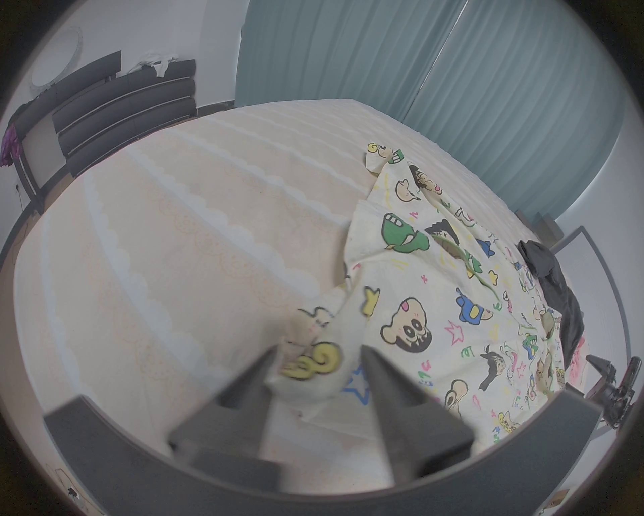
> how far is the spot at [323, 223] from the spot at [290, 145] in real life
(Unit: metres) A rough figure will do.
0.17 m
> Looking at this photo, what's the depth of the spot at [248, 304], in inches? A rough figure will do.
4 in
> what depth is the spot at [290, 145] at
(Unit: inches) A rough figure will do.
9 in
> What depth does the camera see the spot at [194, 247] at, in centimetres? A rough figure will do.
10 cm
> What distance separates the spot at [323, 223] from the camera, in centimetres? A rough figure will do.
15 cm
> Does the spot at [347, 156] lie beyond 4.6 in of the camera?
Yes
